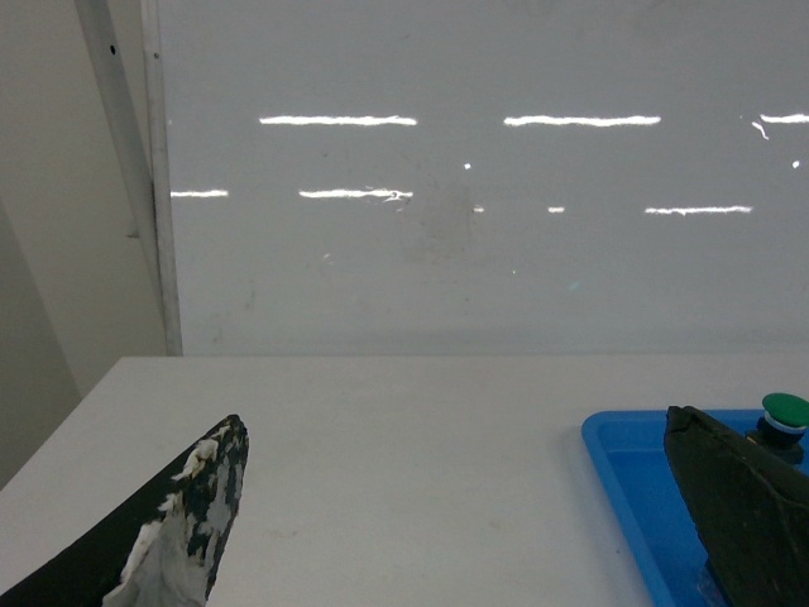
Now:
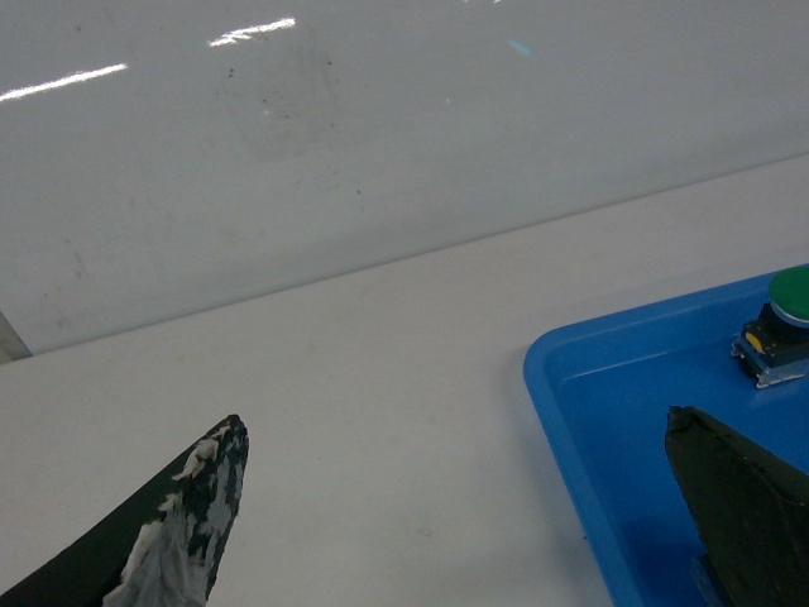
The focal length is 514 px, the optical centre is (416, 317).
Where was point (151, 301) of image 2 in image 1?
[288, 341]
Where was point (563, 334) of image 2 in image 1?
[612, 415]
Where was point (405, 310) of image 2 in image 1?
[486, 387]
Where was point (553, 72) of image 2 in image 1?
[620, 251]
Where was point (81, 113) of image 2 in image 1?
[302, 202]
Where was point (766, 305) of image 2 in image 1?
[761, 418]
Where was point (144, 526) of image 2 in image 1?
on the gripper
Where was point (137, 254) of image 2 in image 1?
[294, 303]
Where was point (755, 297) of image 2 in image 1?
[751, 420]
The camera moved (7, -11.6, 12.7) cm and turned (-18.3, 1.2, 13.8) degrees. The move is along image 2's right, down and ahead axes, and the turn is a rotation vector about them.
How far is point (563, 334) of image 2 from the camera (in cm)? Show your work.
In image 1: (612, 415)
Lens distortion: small
With the camera's turn undone = (612, 415) rotated by (18.3, -1.2, -13.8) degrees = (599, 202)
Disparity in y = 202 - 334 = -132 px
Pixels from centre = 202 - 317 = -115 px
Depth = (focal length · move down - pixels from centre · move ahead) / disparity = (514 · (-11.6) - (-115) · 12.7) / (-132) = (-5962.4 - (-1460.5)) / (-132) = -4501.9 / (-132) = 34.1 cm
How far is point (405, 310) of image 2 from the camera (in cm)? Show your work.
In image 1: (486, 387)
Lens distortion: small
With the camera's turn undone = (486, 387) rotated by (18.3, -1.2, -13.8) degrees = (471, 205)
Disparity in y = 205 - 310 = -105 px
Pixels from centre = 205 - 317 = -112 px
Depth = (focal length · move down - pixels from centre · move ahead) / disparity = (514 · (-11.6) - (-112) · 12.7) / (-105) = (-5962.4 - (-1422.4)) / (-105) = -4540 / (-105) = 43.2 cm
